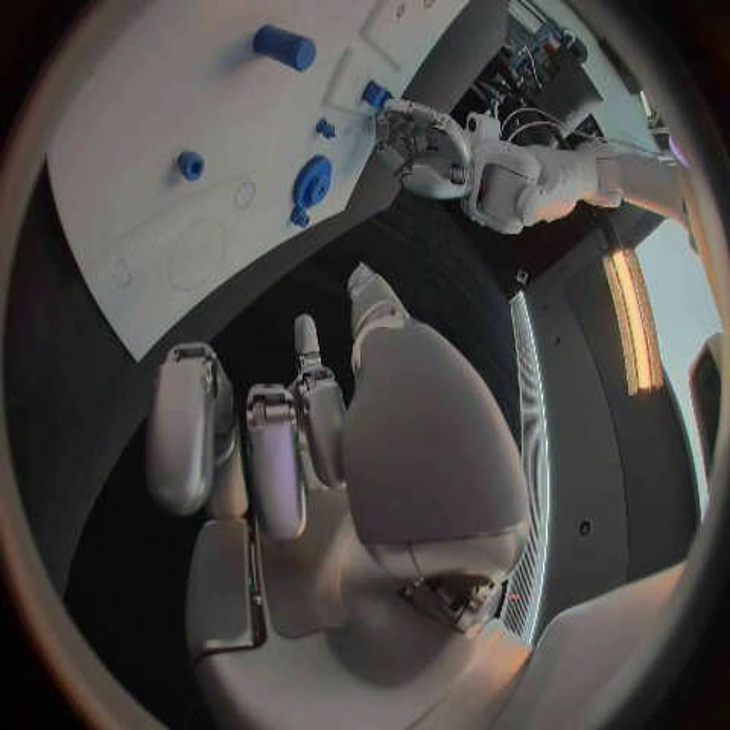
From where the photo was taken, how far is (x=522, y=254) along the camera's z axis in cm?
201.9

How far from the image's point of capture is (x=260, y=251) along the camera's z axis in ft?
0.76

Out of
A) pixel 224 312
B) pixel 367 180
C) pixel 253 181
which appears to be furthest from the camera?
pixel 367 180

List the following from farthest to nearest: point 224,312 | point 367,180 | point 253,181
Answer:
1. point 367,180
2. point 224,312
3. point 253,181

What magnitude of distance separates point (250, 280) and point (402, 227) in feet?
4.43

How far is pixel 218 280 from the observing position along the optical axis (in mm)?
188

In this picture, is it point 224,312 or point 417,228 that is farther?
point 417,228

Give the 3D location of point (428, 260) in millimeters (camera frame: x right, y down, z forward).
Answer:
(488, -592, 1344)

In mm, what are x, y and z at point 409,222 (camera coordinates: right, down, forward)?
(388, -879, 1416)

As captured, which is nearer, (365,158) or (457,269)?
(365,158)

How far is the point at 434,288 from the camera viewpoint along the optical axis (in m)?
1.26

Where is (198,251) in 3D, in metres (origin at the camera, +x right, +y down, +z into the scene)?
(-0.144, -0.081, 0.139)

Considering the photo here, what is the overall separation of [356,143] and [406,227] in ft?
4.31

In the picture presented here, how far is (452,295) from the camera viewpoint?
1353 mm

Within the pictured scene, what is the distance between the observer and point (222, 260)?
17.7cm

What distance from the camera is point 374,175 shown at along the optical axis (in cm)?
37.7

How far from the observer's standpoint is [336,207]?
1.123 ft

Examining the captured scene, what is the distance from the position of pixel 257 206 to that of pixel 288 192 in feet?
0.15

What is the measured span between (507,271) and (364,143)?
2.74 metres

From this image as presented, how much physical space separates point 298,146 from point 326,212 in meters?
0.17

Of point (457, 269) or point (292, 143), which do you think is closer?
point (292, 143)

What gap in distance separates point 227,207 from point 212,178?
3.8 cm

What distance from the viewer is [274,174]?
0.16 meters
